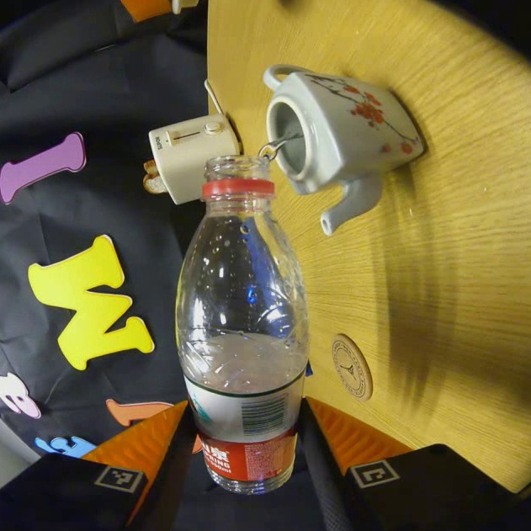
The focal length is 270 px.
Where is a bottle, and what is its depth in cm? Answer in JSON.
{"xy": [241, 297], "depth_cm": 9.4}
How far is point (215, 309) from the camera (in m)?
0.095
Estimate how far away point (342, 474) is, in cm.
6.8
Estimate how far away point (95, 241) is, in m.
0.541
